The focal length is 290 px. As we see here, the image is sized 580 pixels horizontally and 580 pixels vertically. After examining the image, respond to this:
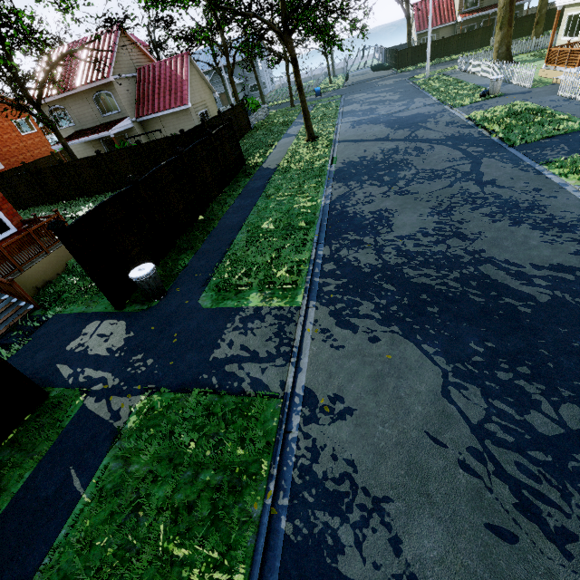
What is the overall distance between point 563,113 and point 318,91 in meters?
28.1

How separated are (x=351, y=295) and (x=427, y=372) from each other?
2.35m

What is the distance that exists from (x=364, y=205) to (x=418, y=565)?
909 centimetres

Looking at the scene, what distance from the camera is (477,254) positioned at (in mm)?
6641

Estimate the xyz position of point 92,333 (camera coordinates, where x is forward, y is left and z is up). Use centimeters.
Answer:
(734, 499, -109)

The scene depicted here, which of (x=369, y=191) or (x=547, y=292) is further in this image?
(x=369, y=191)

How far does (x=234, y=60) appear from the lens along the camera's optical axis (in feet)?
85.1

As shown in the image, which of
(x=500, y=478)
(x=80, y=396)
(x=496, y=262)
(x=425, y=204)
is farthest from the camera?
(x=425, y=204)

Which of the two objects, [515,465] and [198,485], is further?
[198,485]

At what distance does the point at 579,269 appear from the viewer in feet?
18.4

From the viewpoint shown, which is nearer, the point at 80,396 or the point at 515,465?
the point at 515,465

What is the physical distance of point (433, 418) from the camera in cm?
412

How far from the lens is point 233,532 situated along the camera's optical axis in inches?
140

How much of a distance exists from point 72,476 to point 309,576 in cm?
387

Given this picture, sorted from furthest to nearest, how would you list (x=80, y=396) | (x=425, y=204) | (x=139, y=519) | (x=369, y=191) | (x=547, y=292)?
(x=369, y=191)
(x=425, y=204)
(x=80, y=396)
(x=547, y=292)
(x=139, y=519)

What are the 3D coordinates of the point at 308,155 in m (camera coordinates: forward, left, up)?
(16.25, -1.04, 7.54)

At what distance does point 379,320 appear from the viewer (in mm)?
5773

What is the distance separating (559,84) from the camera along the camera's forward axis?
50.9ft

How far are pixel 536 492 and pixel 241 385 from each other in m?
4.19

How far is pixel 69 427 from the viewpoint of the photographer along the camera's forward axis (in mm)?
5297

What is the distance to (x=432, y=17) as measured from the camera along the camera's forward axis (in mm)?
41594

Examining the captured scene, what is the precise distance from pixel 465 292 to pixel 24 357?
10256mm

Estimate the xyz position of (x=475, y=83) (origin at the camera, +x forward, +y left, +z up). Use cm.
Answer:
(2095, -1339, 1490)
